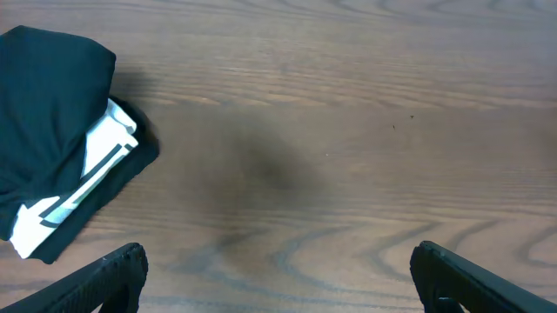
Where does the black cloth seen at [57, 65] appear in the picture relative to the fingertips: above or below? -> above
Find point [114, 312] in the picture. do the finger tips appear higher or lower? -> higher
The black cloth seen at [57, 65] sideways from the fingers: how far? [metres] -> left 0.210 m
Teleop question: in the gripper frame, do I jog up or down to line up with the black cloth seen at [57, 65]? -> up
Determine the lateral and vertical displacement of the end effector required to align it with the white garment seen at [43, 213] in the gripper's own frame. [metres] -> left 0.223 m and down 0.092 m
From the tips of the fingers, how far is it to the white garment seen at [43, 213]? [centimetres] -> about 28.0 cm
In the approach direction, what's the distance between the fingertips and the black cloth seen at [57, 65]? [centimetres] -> about 20.2 cm
